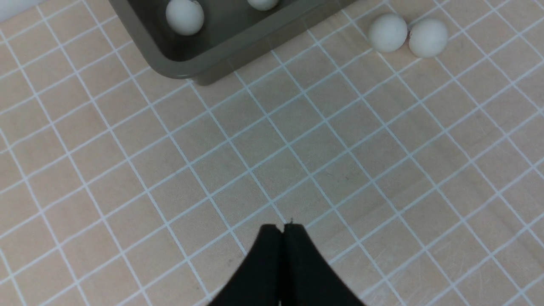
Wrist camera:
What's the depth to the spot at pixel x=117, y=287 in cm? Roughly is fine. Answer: About 35 centimetres
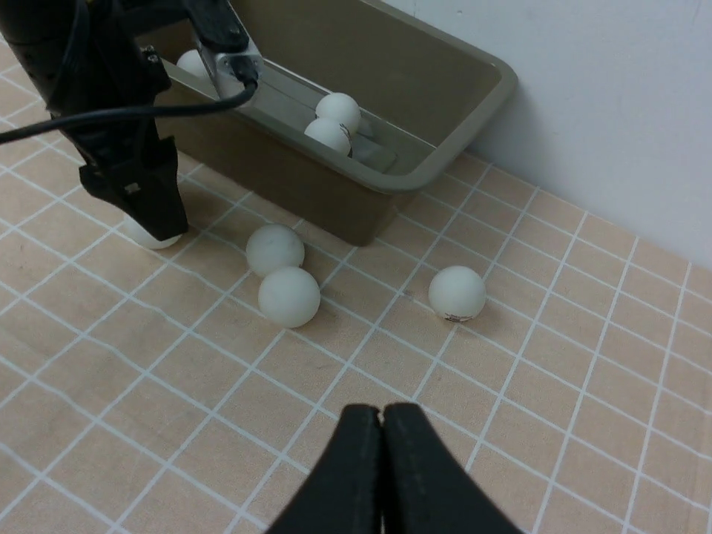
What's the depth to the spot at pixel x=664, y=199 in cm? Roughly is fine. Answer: About 57 centimetres
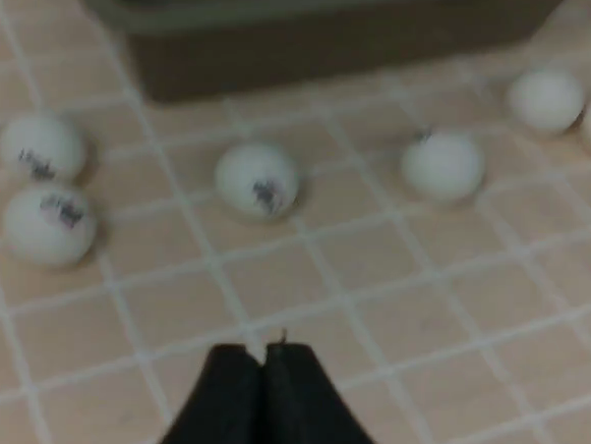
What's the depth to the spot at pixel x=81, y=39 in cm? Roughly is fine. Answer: About 53 centimetres
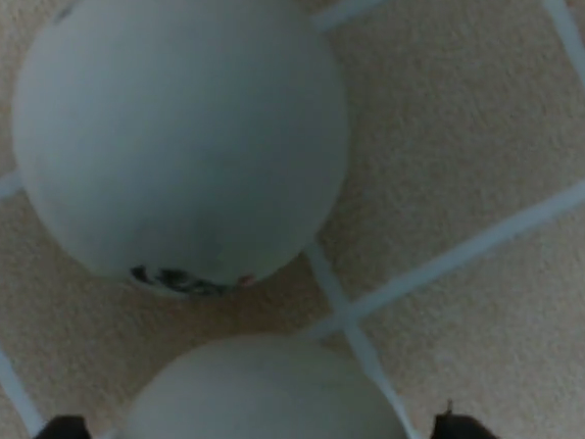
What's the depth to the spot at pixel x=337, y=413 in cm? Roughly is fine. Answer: About 10 centimetres
